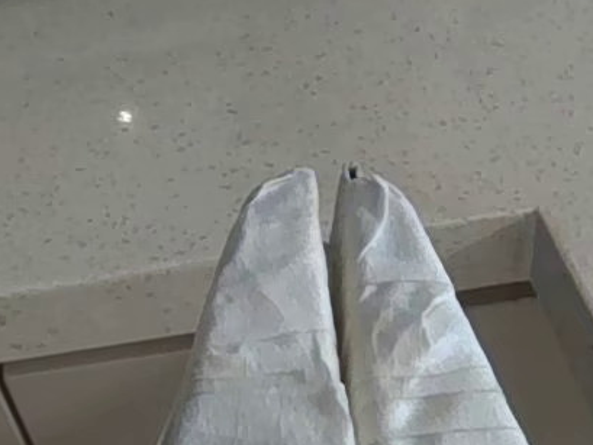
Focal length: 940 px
Question: How far does the camera sit from the point at (76,34)?
Answer: About 47.6 centimeters from the camera.

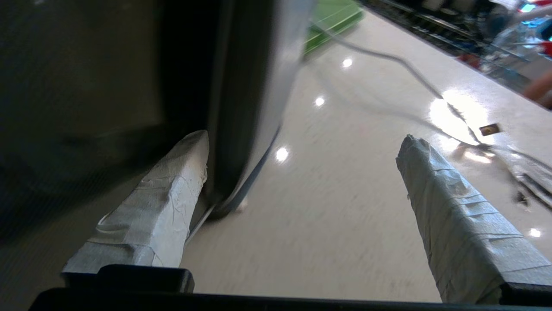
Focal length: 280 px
Question: How far does the camera sit from the point at (276,164)?
Answer: About 33.1 centimeters from the camera.

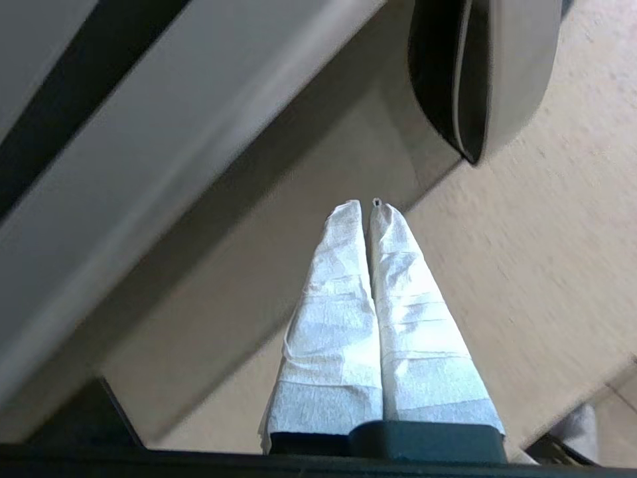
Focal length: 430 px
Question: How far does the camera sit from the point at (578,378)?
Answer: About 32.0 centimeters from the camera.

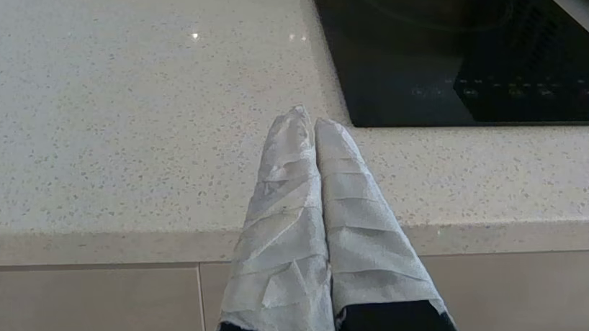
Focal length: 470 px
Question: How far does the camera sit from the point at (82,178)?
Answer: About 34.2 centimeters from the camera.

